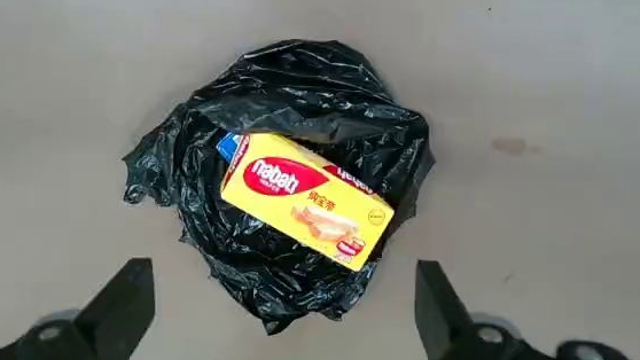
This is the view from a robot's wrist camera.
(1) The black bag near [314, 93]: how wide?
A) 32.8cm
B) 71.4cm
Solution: A
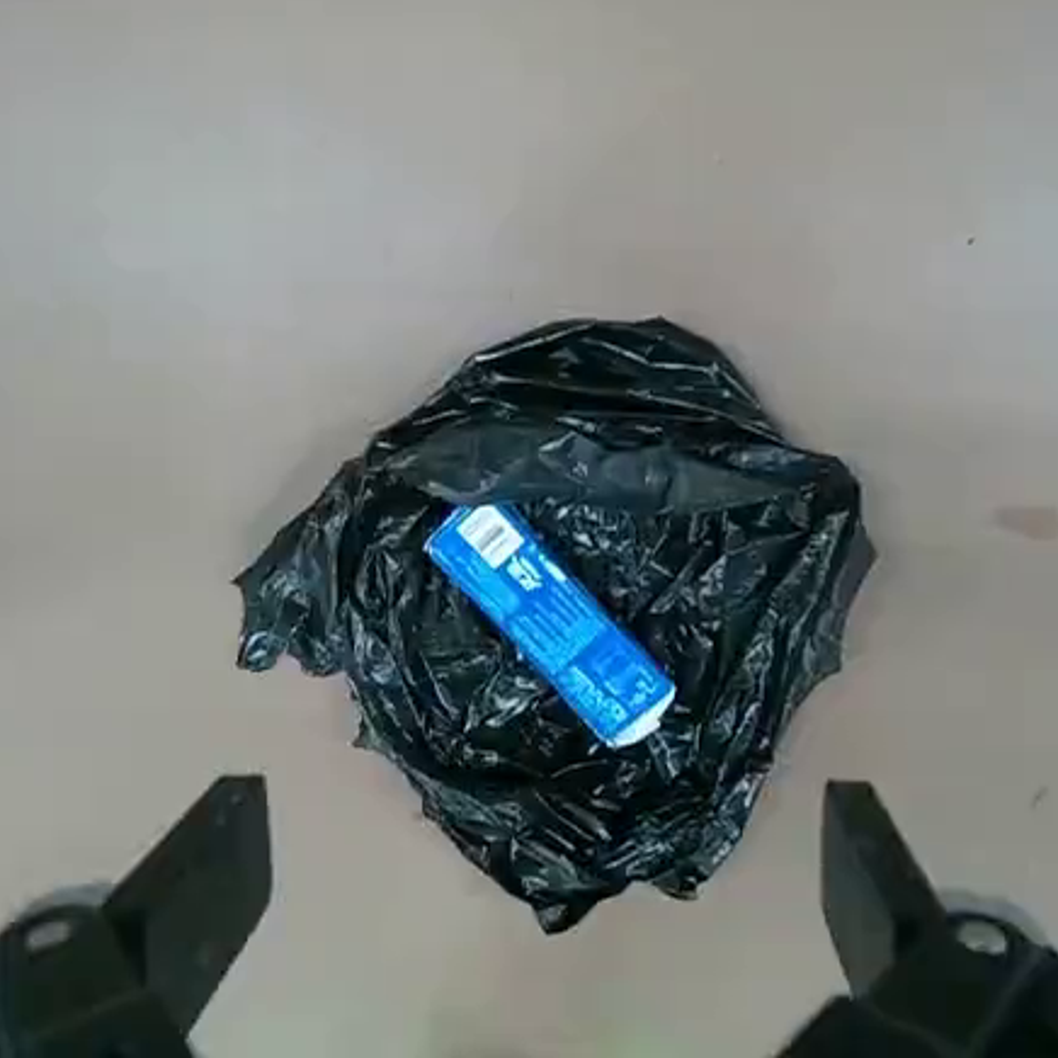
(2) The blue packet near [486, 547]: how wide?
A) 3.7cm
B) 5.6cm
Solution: B
